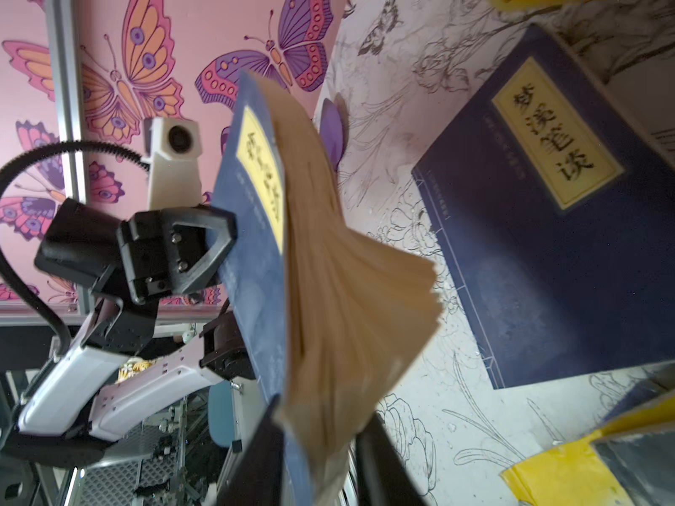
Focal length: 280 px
I want to know how far point [261, 59] is from the camera. Report lengths in centimeters. Number only. 50.1
Where along the depth axis is point [625, 279], counting from the camera? Report lengths in centimeters. Number only. 14.5
If I'm looking through this camera, how far away is point [646, 478]? Report lengths in centimeters. Number only. 11.7
